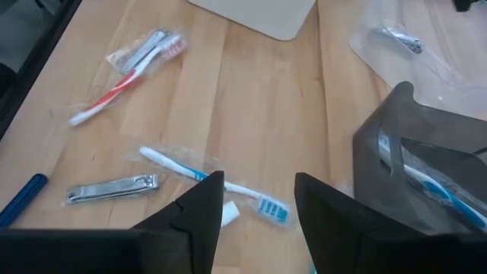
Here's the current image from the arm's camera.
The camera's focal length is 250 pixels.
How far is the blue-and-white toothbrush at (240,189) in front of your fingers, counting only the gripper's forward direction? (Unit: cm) 11.3 centimetres
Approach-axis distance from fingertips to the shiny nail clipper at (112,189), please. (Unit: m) 0.097 metres
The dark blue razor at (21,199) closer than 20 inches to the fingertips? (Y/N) Y
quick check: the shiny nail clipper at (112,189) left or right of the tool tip left
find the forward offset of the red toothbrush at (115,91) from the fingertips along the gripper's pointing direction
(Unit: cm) 17.3 centimetres
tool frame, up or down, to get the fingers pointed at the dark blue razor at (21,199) down
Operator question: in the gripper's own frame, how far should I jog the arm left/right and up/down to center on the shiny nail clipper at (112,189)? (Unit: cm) 12.7 centimetres to the left, 6.5 centimetres down
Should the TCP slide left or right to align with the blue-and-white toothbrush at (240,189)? left
